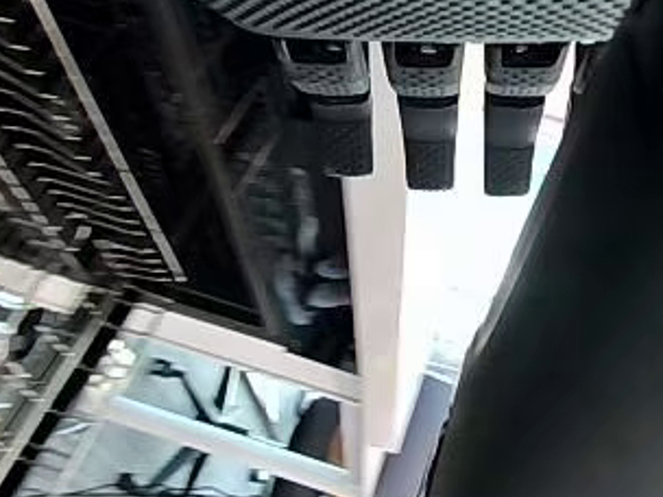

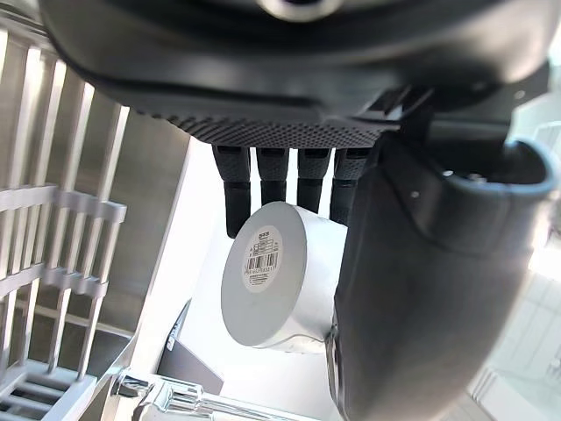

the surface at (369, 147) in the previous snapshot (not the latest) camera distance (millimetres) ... 157
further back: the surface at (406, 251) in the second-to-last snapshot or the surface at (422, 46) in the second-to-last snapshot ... surface at (406, 251) in the second-to-last snapshot
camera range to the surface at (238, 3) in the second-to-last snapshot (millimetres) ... 86
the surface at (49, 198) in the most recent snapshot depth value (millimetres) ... 250
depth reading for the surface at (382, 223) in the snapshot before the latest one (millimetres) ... 423
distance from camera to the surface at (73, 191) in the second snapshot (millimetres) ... 259
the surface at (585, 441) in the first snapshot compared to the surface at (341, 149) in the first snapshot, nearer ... surface at (585, 441) in the first snapshot
